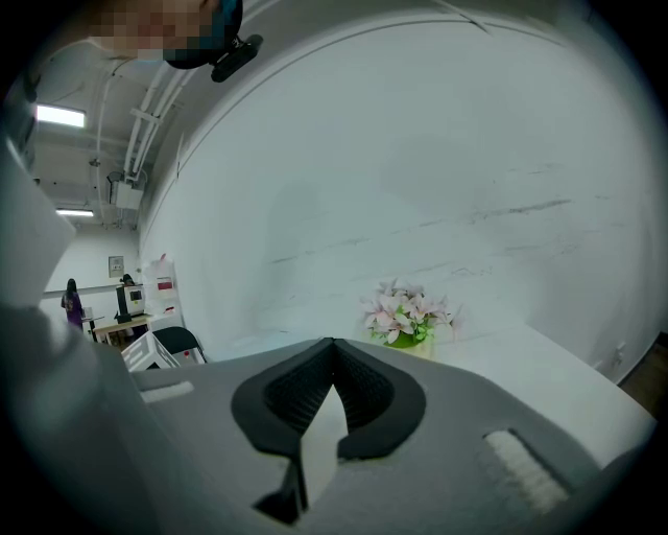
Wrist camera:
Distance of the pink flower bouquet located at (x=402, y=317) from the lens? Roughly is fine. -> 10 inches
